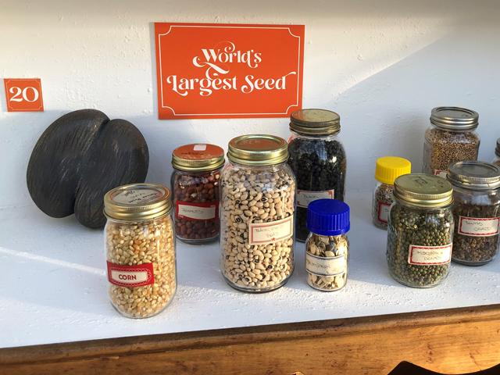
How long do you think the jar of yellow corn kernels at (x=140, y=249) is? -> 15 cm
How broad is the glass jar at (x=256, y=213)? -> 8 cm
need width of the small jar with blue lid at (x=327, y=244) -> 5 cm
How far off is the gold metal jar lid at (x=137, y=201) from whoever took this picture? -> 99 cm
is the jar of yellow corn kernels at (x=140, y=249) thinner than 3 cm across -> no
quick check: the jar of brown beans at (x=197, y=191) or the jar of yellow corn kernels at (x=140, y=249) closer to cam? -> the jar of yellow corn kernels
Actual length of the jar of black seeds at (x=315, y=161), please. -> 17 cm
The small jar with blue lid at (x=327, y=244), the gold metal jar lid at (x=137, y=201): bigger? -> the small jar with blue lid
